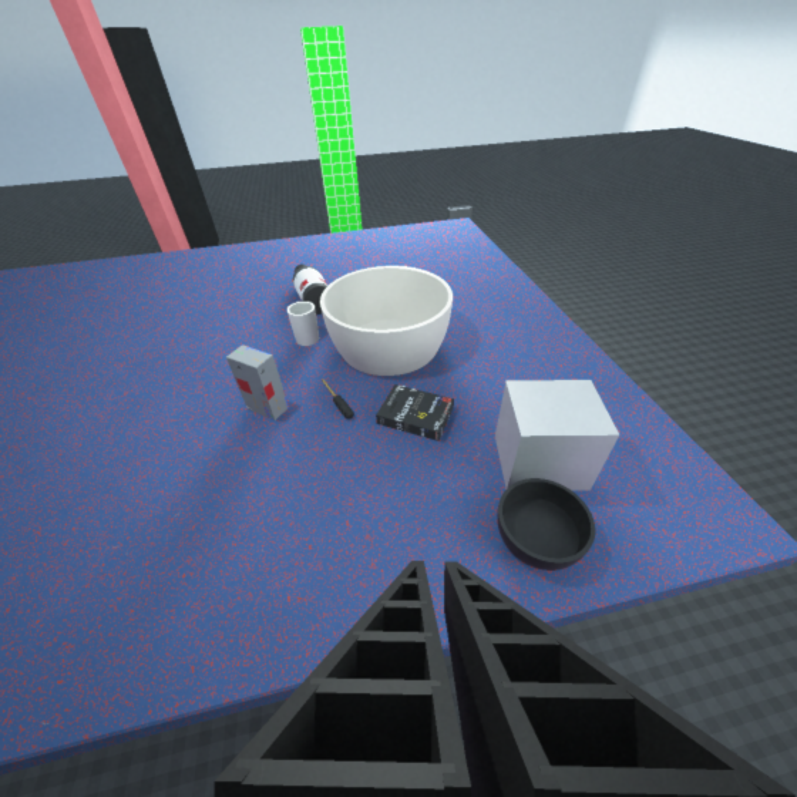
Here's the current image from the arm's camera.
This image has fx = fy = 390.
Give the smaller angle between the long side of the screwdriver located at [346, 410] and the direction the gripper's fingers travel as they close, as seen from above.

Roughly 57°.

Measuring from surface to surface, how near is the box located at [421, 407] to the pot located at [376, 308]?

Roughly 1.2 inches.

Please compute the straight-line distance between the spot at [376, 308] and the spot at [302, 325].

Roughly 5.3 inches.

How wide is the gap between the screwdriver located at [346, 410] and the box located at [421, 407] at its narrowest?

Roughly 1.3 inches.

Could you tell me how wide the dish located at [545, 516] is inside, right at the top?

Roughly 3.2 inches.

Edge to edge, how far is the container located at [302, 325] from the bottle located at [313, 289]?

Roughly 1.9 inches.

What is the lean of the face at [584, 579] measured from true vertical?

Roughly 90°.

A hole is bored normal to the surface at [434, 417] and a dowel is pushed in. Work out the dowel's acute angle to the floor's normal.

Roughly 1°.

